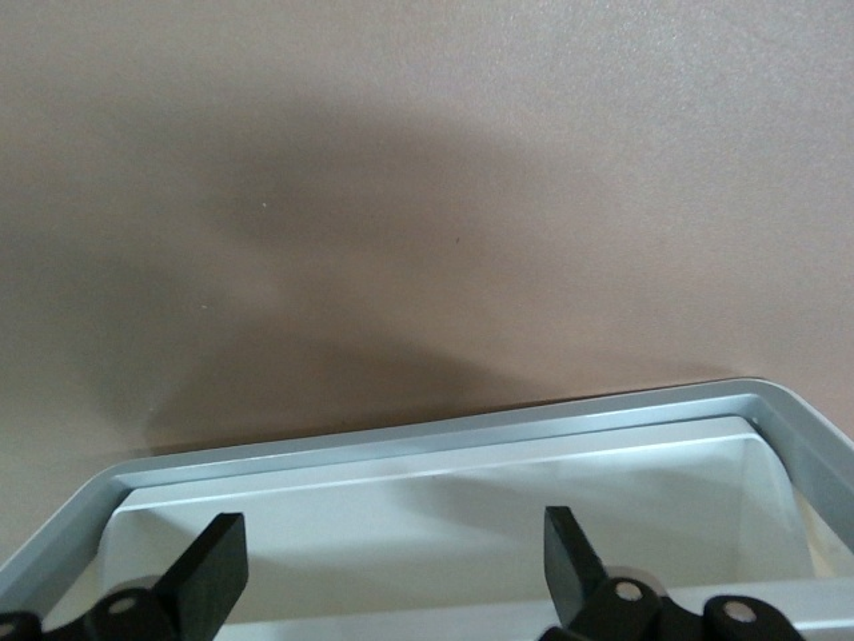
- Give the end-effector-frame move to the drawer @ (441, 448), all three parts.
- right 0.014 metres, up 0.013 metres, forward 0.035 metres
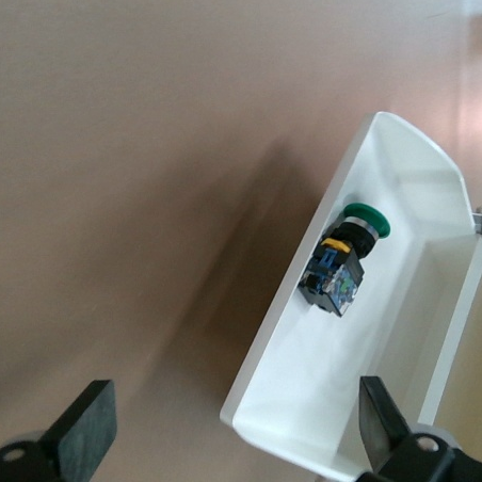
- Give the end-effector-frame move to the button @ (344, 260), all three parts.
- right 0.066 metres, up 0.030 metres, forward 0.129 metres
